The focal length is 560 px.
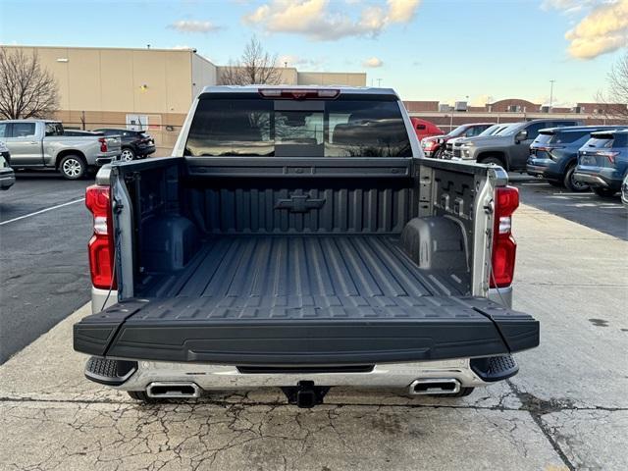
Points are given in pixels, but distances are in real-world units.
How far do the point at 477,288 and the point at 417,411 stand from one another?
997mm

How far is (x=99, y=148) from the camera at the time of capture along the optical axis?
17812 mm

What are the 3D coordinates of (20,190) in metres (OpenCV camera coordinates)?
(-8.01, -1.22, 15.21)

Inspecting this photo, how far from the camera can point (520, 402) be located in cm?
376

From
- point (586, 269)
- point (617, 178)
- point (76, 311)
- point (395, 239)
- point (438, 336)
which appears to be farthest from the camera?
point (617, 178)

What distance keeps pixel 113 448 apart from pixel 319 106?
9.55ft

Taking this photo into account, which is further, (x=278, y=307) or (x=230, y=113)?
(x=230, y=113)

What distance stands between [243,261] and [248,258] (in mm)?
91

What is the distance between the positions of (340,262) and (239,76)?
39250 mm

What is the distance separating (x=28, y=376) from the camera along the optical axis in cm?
404

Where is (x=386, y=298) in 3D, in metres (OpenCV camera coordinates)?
(0.41, 0.36, 3.16)

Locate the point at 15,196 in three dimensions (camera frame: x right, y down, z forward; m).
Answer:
(-7.51, -0.97, 14.03)

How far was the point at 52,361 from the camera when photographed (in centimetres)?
430

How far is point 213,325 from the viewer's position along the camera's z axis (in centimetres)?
259

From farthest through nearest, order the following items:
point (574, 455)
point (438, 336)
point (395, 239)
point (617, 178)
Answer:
point (617, 178), point (395, 239), point (574, 455), point (438, 336)

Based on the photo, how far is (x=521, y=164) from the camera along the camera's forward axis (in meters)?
18.4

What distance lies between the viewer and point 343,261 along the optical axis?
3.97 meters

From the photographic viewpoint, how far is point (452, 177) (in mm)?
3748

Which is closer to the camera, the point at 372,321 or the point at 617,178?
the point at 372,321

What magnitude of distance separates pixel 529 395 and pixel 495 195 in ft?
5.41

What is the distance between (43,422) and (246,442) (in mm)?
1289

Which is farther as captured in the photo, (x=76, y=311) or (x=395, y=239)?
(x=76, y=311)

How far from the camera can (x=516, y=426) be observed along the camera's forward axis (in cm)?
346
